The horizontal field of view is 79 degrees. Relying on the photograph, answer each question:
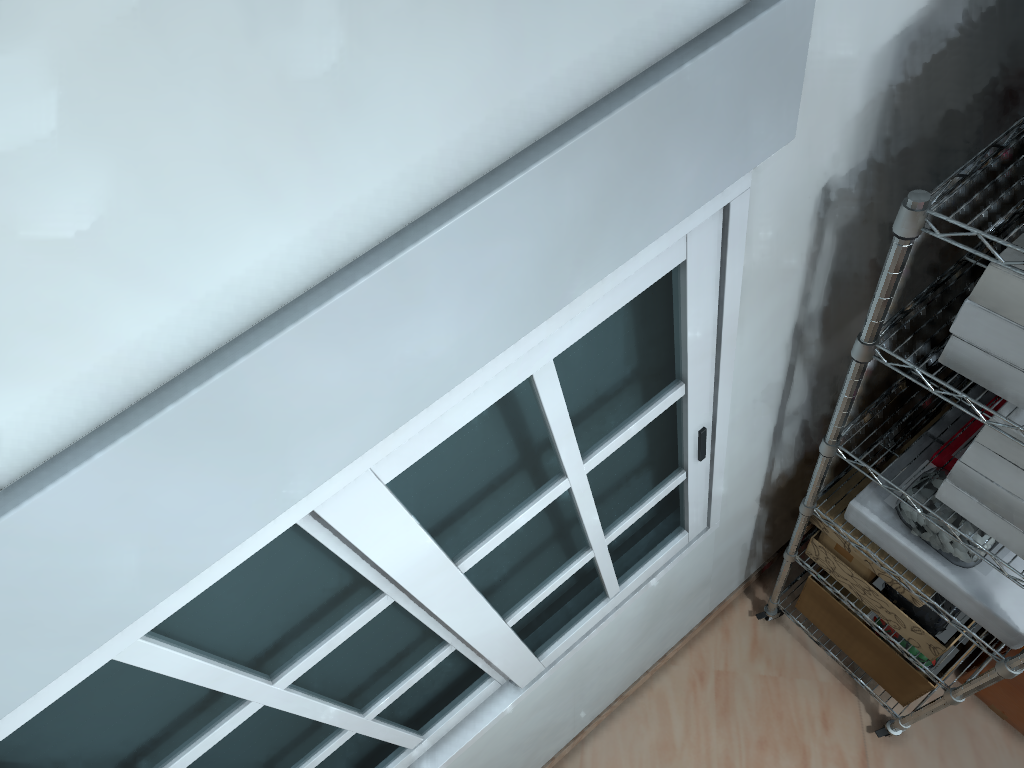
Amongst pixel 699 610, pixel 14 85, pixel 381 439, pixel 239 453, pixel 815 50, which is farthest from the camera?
pixel 699 610

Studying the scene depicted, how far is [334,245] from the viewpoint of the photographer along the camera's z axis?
473 mm

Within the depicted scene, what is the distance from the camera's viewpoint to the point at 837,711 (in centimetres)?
202.8

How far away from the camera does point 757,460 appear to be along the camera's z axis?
1.466m

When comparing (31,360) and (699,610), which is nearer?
(31,360)

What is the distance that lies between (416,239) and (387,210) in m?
0.031

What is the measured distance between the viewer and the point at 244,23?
355mm

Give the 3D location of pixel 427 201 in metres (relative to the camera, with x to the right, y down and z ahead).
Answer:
(-0.068, -0.148, 0.499)

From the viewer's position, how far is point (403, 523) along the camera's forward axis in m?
0.739

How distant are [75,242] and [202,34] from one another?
144 millimetres

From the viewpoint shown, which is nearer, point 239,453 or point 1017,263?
point 239,453

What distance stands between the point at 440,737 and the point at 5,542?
3.915 ft

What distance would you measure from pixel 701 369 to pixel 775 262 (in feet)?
0.633

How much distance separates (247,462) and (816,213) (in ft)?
2.757

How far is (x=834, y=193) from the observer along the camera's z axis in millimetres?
905

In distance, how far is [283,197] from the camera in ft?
1.403

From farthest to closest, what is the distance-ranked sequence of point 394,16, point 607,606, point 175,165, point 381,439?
point 607,606, point 381,439, point 394,16, point 175,165

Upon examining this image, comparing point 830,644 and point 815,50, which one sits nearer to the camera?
point 815,50

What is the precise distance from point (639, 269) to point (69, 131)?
548 mm

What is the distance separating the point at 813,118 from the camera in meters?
0.758

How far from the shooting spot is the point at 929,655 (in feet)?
4.852

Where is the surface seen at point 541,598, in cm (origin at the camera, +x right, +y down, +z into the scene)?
(5.6, 40.6, 116.4)

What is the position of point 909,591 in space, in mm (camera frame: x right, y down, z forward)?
(859, 448, 1330)
